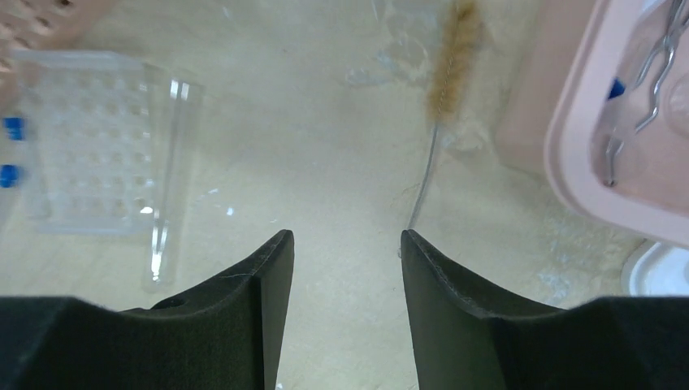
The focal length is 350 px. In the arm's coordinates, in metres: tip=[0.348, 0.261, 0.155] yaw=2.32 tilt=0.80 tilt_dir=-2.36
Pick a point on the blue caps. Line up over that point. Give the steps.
Blue caps: at (13, 128)
Going straight down, the gripper lands at: (355, 202)
Offset right in the picture ≈ -0.275 m
Offset up in the picture ≈ 0.062 m
Picture right, in the arm's axes = (cos(yaw), sin(yaw)) = (cos(2.32), sin(2.32)) = (-0.681, 0.732)
Picture up, in the arm's axes = (-sin(yaw), cos(yaw)) = (-0.732, -0.681)
Move = offset right * picture right + offset up * picture up = -0.275 * (-0.681, 0.732) + 0.062 * (-0.732, -0.681) = (0.142, -0.244) m
New position = tip + move = (0.348, 0.261) + (0.142, -0.244) = (0.490, 0.017) m
Distance to move = sqrt(0.142^2 + (-0.244)^2) = 0.282 m
Lined up to begin with (within 0.02 m)? 0.282 >= 0.02, so no
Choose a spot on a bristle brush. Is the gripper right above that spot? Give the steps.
Bristle brush: at (451, 61)
Going straight down, the gripper lands at: (355, 202)
Offset right in the picture ≈ 0.075 m
Offset up in the picture ≈ 0.110 m
Picture right, in the arm's axes = (cos(yaw), sin(yaw)) = (cos(2.32), sin(2.32)) = (-0.681, 0.732)
Picture up, in the arm's axes = (-sin(yaw), cos(yaw)) = (-0.732, -0.681)
Move = offset right * picture right + offset up * picture up = 0.075 * (-0.681, 0.732) + 0.110 * (-0.732, -0.681) = (-0.132, -0.020) m
New position = tip + move = (0.348, 0.261) + (-0.132, -0.020) = (0.216, 0.241) m
Distance to move = sqrt((-0.132)^2 + (-0.020)^2) = 0.134 m
Lined up (within 0.02 m)? 0.134 >= 0.02, so no
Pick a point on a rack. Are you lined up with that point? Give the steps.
Rack: at (89, 138)
Going straight down, the gripper lands at: (355, 202)
Offset right in the picture ≈ -0.218 m
Offset up in the picture ≈ 0.054 m
Picture right, in the arm's axes = (cos(yaw), sin(yaw)) = (cos(2.32), sin(2.32)) = (-0.681, 0.732)
Picture up, in the arm's axes = (-sin(yaw), cos(yaw)) = (-0.732, -0.681)
Move = offset right * picture right + offset up * picture up = -0.218 * (-0.681, 0.732) + 0.054 * (-0.732, -0.681) = (0.109, -0.196) m
New position = tip + move = (0.348, 0.261) + (0.109, -0.196) = (0.457, 0.065) m
Distance to move = sqrt(0.109^2 + (-0.196)^2) = 0.224 m
Lined up (within 0.02 m)? 0.224 >= 0.02, so no
